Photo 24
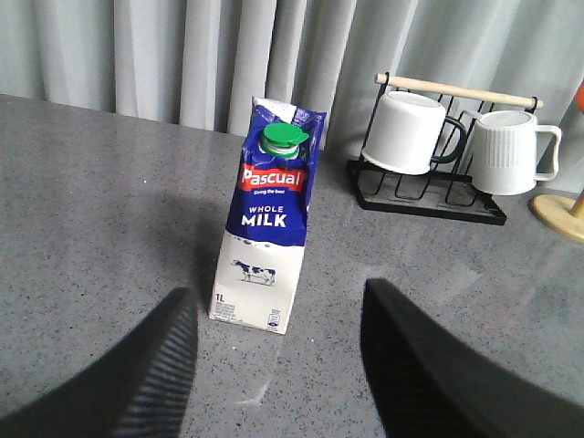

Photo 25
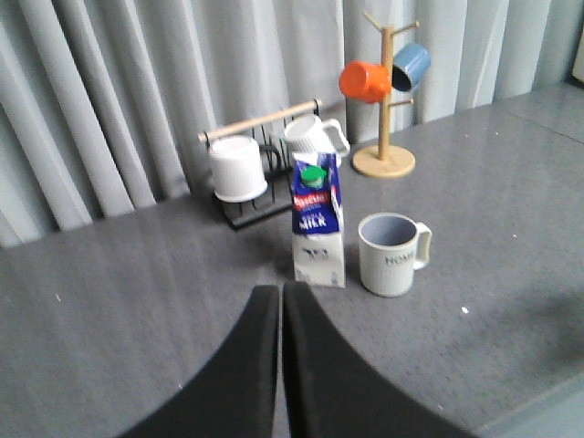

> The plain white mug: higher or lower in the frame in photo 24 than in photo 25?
higher
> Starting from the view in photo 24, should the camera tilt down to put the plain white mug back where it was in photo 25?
no
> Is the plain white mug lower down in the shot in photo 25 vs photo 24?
yes
